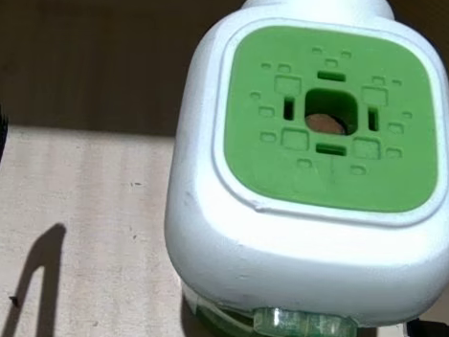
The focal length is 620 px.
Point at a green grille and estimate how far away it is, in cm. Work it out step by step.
Pixel: (349, 77)
Endpoints: (227, 107), (435, 130)
Size in pixels = sqrt((435 - 227)^2 + (130 - 107)^2) = 209 px
True size: about 3.6 cm
Depth = focal length * true size / size in pixels = 620 * 3.6 / 209 = 10.7 cm
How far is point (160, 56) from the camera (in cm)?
22.2
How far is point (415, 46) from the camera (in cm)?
11.7
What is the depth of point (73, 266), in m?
0.183
